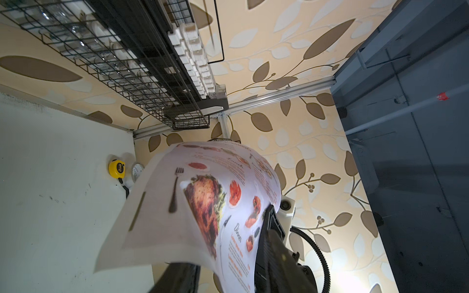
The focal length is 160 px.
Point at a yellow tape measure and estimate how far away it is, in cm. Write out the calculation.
Pixel: (116, 168)
Endpoints: (116, 159), (116, 178)
Size in the image = 178 - 159 = 19 px
Physical size ≈ 6.2 cm
Depth = focal length · physical size / size in the image = 160 · 6.2 / 19 = 52.2 cm
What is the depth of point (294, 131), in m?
0.758
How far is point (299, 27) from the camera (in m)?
0.421
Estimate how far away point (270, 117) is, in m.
0.774
